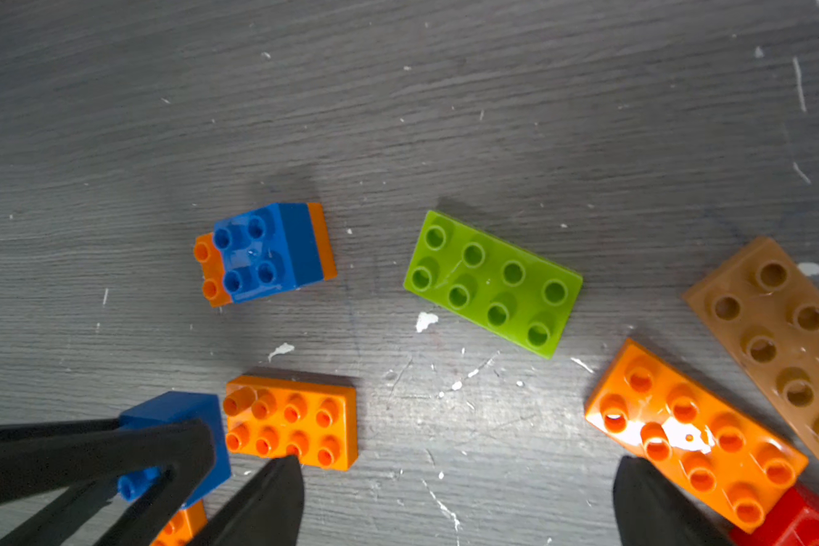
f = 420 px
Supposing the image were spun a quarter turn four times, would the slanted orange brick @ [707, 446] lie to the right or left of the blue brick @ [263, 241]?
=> Right
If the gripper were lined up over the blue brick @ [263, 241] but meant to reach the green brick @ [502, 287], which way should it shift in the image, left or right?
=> Right
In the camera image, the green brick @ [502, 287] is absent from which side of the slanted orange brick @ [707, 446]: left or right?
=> Right
